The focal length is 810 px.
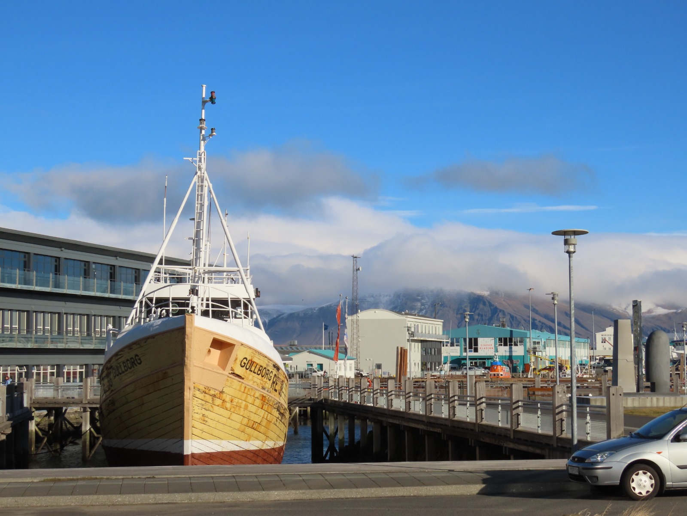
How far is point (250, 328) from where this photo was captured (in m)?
29.7

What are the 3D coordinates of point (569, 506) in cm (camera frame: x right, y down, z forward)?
(360, 396, 1290)

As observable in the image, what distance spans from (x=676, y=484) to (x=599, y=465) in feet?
4.17

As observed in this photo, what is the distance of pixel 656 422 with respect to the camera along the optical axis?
14000 millimetres

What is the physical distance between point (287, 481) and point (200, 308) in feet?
48.5

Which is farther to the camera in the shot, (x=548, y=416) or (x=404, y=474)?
(x=548, y=416)

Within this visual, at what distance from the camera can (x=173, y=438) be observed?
25.1m

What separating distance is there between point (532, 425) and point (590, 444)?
3.56 metres

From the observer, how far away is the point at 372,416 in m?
37.2

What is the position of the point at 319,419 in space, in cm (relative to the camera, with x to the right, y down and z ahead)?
(-146, 972, 4875)

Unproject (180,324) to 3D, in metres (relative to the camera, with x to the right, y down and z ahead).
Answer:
(-5.05, 2.05, 25.00)

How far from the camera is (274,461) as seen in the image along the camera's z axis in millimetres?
29141

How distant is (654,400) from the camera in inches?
1211

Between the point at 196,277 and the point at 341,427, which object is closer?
the point at 196,277

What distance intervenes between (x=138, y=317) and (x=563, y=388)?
63.9ft

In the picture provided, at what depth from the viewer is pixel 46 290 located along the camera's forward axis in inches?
2309

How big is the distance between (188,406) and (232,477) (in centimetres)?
965

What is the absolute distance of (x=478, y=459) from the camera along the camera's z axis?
24.1 m

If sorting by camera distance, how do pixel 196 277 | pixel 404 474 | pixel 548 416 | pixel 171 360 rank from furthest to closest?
pixel 196 277 → pixel 171 360 → pixel 548 416 → pixel 404 474

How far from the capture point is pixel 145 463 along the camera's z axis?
26.0 m

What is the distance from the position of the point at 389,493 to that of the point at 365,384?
92.2ft

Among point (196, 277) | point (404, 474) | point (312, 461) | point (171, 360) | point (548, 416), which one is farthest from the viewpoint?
point (312, 461)

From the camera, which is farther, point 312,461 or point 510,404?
point 312,461
